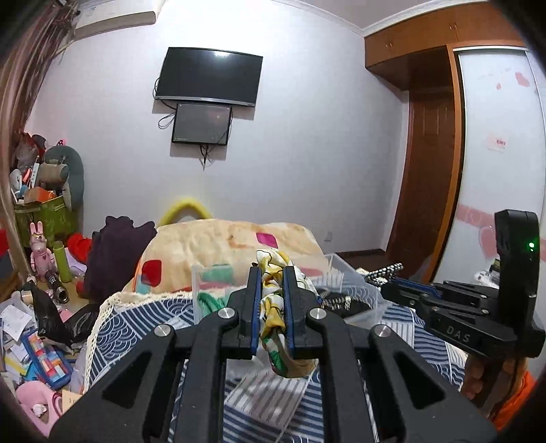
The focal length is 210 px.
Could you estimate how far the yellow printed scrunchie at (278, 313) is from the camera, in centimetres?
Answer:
~9.2 cm
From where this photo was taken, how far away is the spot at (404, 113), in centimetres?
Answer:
~184.9 cm
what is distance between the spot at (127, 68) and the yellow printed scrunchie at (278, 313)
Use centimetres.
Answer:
~180.9 cm
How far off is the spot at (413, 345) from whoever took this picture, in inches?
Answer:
~9.1 in
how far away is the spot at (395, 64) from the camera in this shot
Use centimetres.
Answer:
~128.6 cm
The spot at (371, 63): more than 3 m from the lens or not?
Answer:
No
